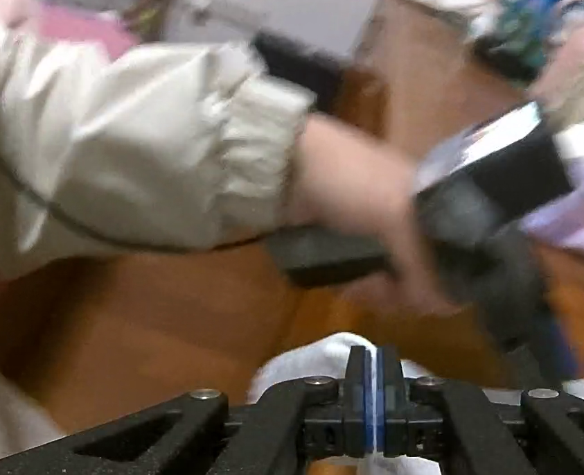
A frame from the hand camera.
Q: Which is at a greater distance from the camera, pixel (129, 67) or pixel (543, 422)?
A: Pixel (129, 67) is farther.
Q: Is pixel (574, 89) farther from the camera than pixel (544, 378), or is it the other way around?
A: Pixel (574, 89), it's more distant.
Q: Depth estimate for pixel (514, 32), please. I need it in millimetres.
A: Depth: 950 millimetres.
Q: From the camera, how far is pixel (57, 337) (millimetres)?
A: Close to 1103 millimetres.
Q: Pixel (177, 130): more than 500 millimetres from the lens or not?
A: no
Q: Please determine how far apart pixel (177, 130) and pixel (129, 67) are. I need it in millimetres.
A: I get 55 millimetres.
